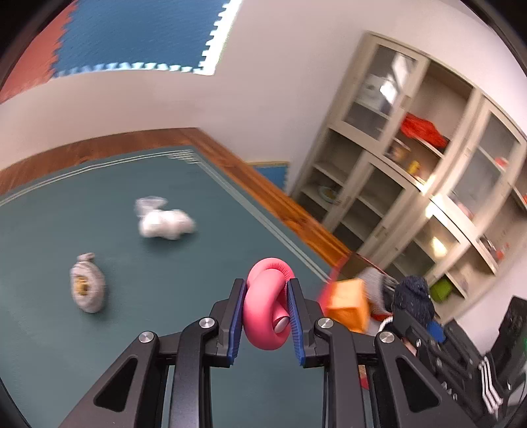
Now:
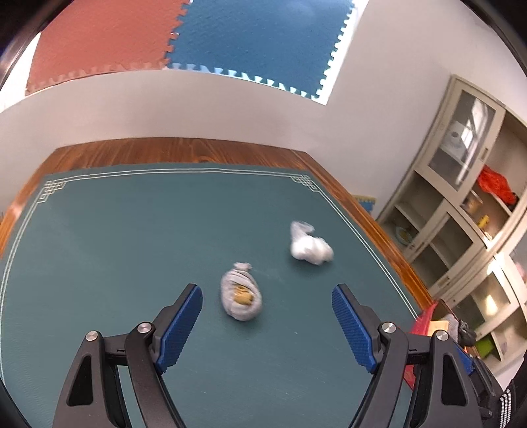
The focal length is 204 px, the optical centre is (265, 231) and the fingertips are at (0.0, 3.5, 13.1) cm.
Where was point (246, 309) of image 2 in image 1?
[84, 300]
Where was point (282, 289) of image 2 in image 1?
[134, 272]
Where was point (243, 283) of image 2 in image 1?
[82, 273]
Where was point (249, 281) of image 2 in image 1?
[89, 270]
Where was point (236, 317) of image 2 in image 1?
[84, 310]
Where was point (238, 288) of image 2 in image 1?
[78, 280]
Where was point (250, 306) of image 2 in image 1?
[87, 295]
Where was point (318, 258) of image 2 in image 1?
[170, 232]
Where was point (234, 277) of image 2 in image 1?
[76, 269]
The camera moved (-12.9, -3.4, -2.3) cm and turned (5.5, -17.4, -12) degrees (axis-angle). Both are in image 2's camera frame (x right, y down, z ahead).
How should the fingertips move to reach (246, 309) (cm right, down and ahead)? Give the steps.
Match in image 1: (84, 300)
Lens distortion: too large to triangulate
Depth by eye ≈ 20.8 cm
Right of the camera ≈ -2.1 cm
Down from the camera ≈ 8.4 cm
Offset = (right, down, depth) − fingertips = (-2.1, 8.4, 20.8) − (0.0, 3.5, 13.1) = (-2.1, 4.9, 7.7) cm
Between the fingers? no
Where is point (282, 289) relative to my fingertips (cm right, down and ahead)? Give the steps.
Match in image 1: (134, 272)
Lens distortion: too large to triangulate
Depth by eye ≈ 27.6 cm
Right of the camera ≈ 2.3 cm
Down from the camera ≈ 8.0 cm
Offset = (right, down, depth) − fingertips = (2.3, 8.0, 27.6) − (0.0, 3.5, 13.1) = (2.3, 4.5, 14.5) cm
Between the fingers? no
